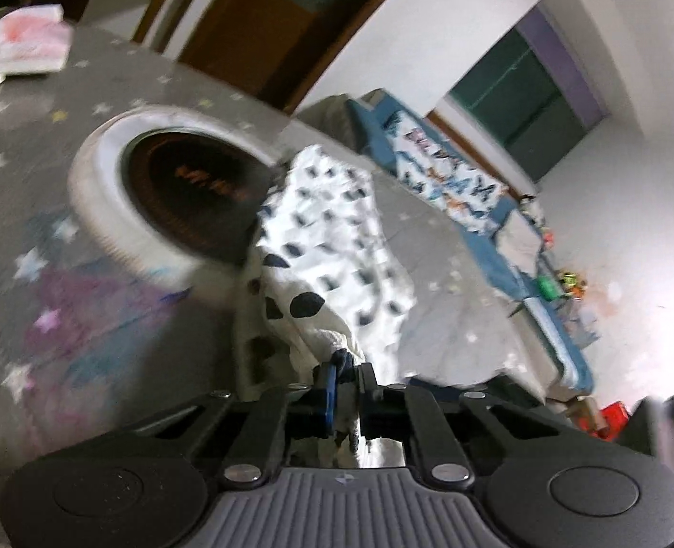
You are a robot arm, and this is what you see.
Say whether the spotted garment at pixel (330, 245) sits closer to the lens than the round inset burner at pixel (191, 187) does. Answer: No
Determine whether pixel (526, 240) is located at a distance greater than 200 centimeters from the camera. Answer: Yes
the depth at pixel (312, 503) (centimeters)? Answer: 5.1 centimeters
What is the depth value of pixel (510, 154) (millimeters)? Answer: 3293 millimeters
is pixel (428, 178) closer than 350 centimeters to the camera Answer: Yes
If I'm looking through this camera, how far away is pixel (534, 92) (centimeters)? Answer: 281.2 centimeters
